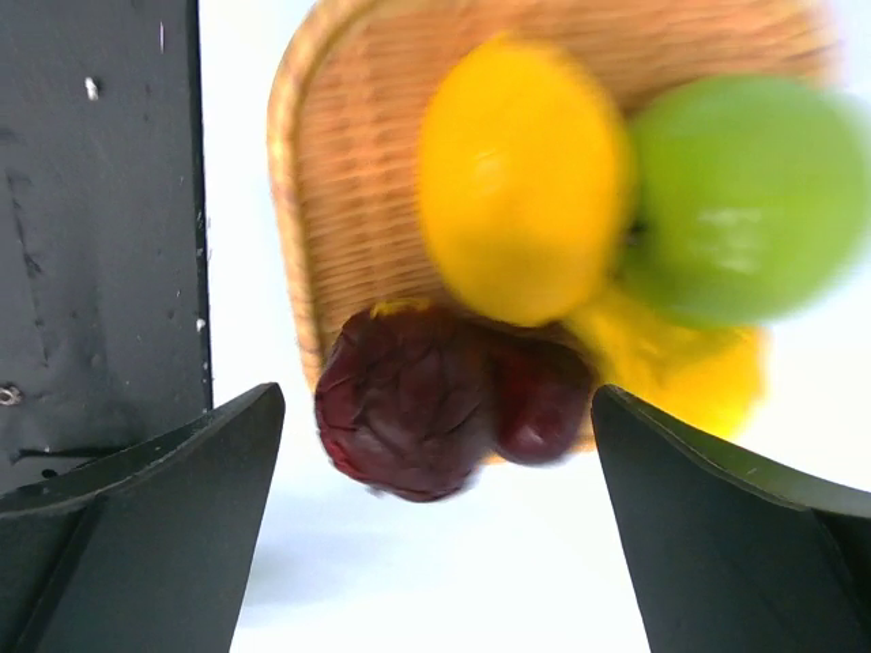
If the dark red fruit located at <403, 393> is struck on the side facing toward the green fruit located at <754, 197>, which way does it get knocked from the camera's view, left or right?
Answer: left
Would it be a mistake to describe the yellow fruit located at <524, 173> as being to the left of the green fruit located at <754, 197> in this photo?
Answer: no
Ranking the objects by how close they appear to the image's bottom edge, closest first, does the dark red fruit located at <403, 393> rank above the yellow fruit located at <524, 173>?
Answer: yes
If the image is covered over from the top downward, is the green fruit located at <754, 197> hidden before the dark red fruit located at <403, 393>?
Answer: yes
